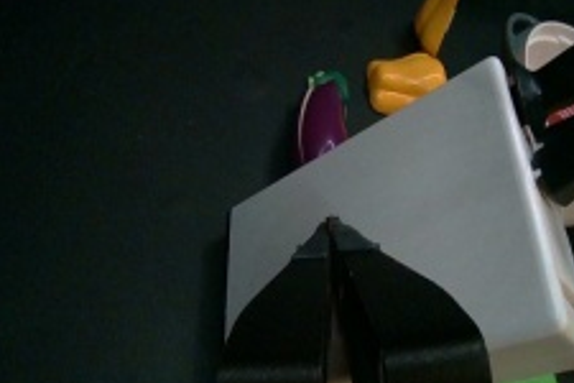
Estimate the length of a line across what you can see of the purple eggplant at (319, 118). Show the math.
Physical span ≈ 2.8 cm
Endpoints: (300, 117), (345, 120)
Span in the image = √((345 - 300)² + (120 - 117)²) = 45 px
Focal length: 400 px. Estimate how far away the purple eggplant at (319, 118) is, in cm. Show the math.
Depth = focal length · physical span / span in the image = 400 · 2.8 / 45 = 24.9 cm
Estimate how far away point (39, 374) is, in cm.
17.8
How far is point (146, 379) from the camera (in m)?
0.190
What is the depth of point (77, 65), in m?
0.235
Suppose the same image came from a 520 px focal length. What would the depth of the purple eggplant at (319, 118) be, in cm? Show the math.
Depth = focal length · physical span / span in the image = 520 · 2.8 / 45 = 32.4 cm
